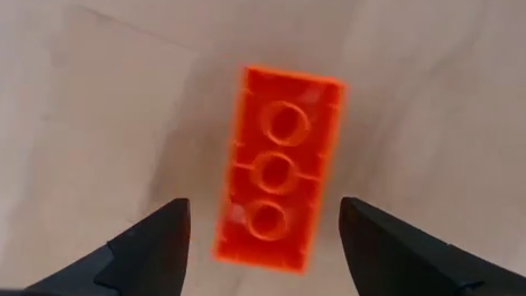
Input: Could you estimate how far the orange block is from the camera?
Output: 10.9 cm.
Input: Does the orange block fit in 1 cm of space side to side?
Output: No.
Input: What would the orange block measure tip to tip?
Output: 6.0 cm.
